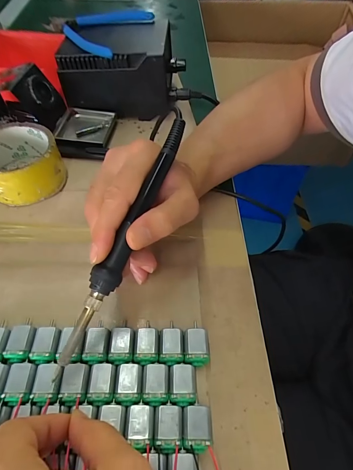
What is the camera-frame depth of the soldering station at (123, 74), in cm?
43.3
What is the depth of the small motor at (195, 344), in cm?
24.1
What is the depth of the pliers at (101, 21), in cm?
40.6
